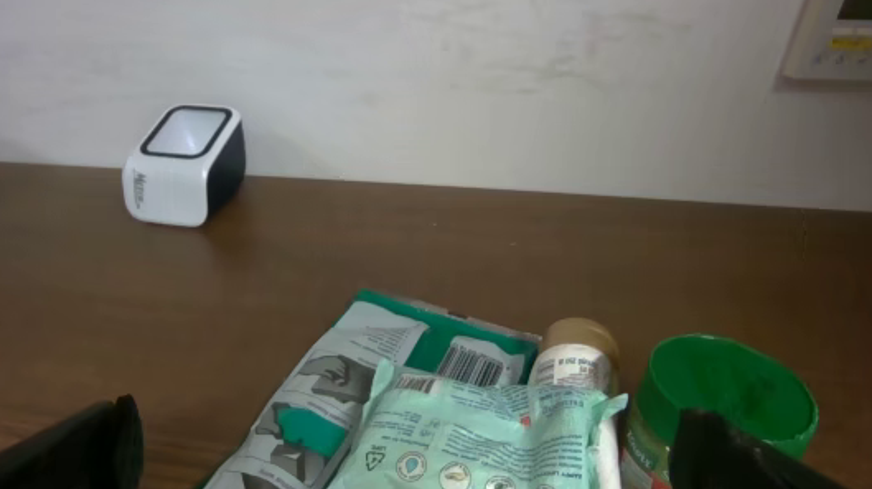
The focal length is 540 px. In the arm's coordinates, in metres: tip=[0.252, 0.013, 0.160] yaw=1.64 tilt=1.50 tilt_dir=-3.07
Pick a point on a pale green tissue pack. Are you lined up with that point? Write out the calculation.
Pale green tissue pack: pixel (468, 450)
Where the gripper would land if it went straight down: below the picture
Offset right in the picture ≈ 0.033 m
Offset up in the picture ≈ 0.092 m
Picture right, in the arm's axes = (cos(yaw), sin(yaw)) = (cos(1.64), sin(1.64)) = (-0.069, 0.998)
Picture up, in the arm's axes = (-sin(yaw), cos(yaw)) = (-0.998, -0.069)
Move = offset right * picture right + offset up * picture up = 0.033 * (-0.069, 0.998) + 0.092 * (-0.998, -0.069) = (-0.094, 0.027) m
New position = tip + move = (0.252, 0.013) + (-0.094, 0.027) = (0.158, 0.040) m
Length of the move = sqrt((-0.094)^2 + 0.027^2) = 0.098 m
Lined up (within 0.02 m)? 0.098 >= 0.02, so no
